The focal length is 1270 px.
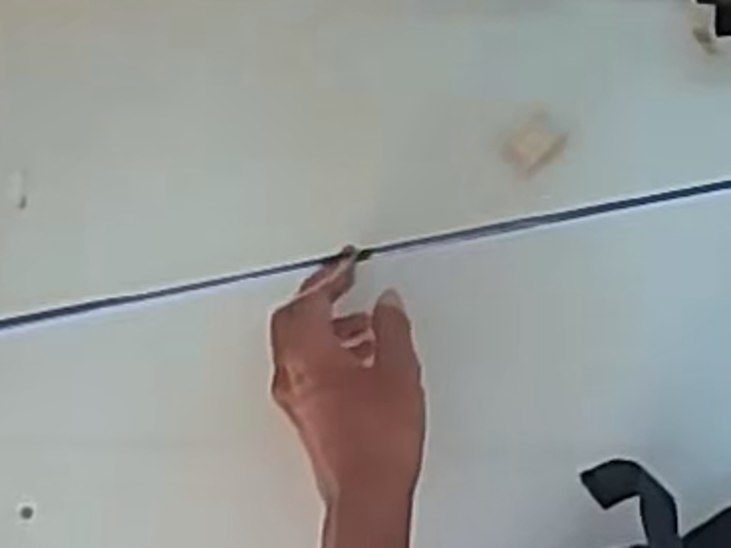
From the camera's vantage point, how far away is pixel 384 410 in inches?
24.19

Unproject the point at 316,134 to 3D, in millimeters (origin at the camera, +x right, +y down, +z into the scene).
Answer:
(-24, -81, 746)

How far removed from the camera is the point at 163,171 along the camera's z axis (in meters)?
0.759

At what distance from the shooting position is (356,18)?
745 mm

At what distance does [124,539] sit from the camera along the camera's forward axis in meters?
0.742

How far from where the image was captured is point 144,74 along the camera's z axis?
762mm

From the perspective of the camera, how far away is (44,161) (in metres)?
0.769

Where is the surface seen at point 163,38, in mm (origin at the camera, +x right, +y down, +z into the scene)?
(-109, -135, 760)

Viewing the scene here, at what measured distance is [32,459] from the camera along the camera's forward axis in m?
0.751

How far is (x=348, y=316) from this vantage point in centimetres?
70.8

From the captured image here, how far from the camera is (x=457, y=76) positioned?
729 mm
